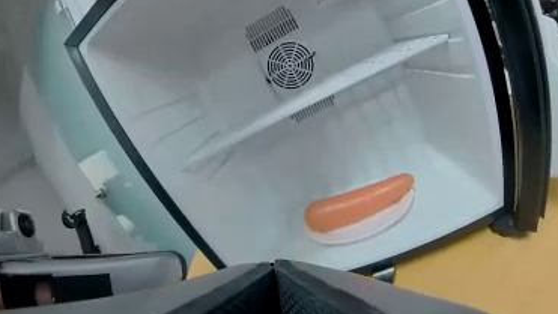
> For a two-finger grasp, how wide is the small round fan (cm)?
8.5 centimetres
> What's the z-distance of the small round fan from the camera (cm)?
38.8 centimetres
